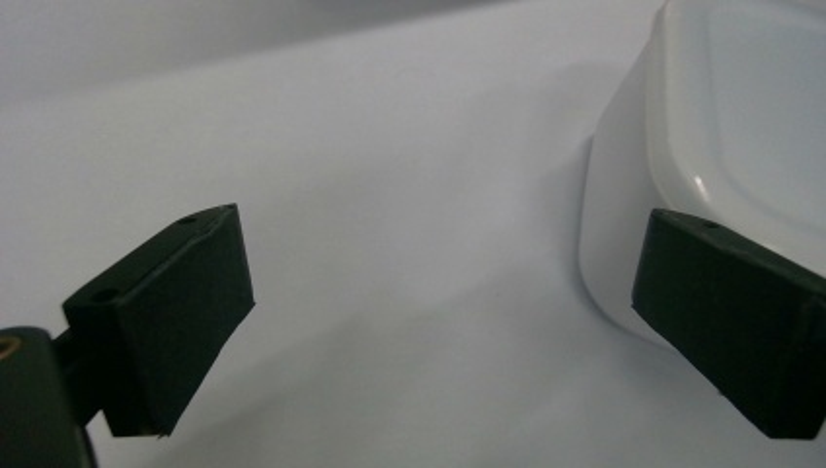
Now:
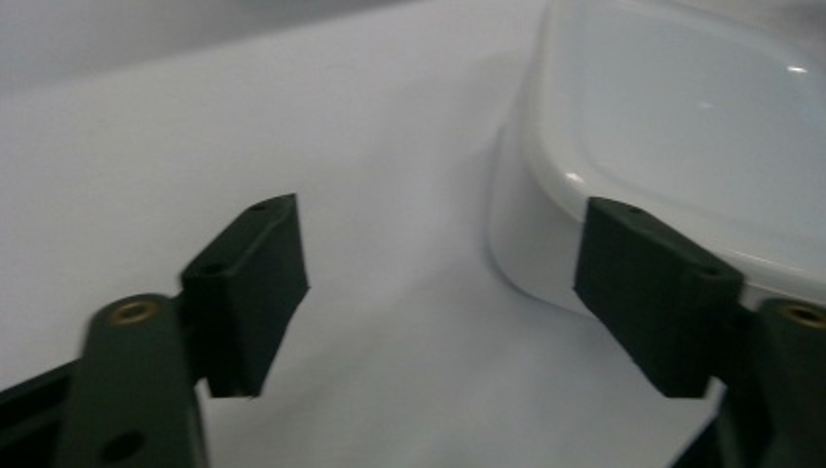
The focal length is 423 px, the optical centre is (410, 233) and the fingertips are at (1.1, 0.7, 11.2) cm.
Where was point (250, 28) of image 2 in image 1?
[328, 28]
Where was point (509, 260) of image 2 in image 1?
[596, 277]
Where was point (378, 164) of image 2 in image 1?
[446, 171]
